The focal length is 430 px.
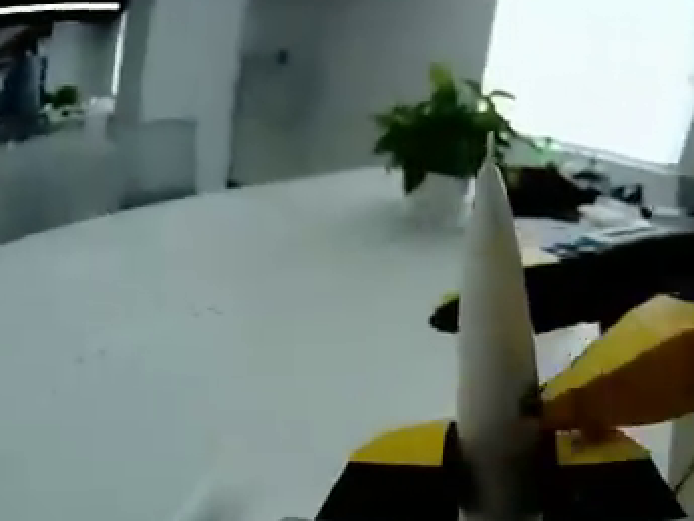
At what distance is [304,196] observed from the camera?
46.23 inches

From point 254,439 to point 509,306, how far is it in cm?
35.1

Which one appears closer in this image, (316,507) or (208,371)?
(316,507)

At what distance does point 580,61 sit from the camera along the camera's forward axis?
1799mm

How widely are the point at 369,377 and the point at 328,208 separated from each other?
670mm

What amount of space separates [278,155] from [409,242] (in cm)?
251.4

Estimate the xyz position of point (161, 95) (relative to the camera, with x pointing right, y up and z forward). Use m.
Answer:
(-1.196, 0.935, 2.292)

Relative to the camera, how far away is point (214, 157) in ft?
9.109

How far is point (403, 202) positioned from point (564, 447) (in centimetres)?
112.7

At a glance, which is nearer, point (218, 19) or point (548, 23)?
point (548, 23)

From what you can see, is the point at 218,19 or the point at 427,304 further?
the point at 218,19

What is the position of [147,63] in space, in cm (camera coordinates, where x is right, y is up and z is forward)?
(-126.7, 108.0, 213.4)

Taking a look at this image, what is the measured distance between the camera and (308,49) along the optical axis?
109.83 inches

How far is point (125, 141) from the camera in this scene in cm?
155.9

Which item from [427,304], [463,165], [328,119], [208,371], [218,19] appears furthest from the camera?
[328,119]

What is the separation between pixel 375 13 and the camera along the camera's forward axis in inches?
95.64

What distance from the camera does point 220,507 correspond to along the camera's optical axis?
30.2cm

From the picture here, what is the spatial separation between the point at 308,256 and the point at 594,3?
2.048 meters

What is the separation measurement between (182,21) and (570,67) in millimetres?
2269

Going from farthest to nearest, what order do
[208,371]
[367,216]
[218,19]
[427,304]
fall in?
[218,19]
[367,216]
[427,304]
[208,371]

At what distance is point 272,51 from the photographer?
2.995 metres

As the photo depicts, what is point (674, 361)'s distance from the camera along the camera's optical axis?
0.247 feet

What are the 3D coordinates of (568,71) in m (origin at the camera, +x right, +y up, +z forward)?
(1.104, 1.008, 1.854)
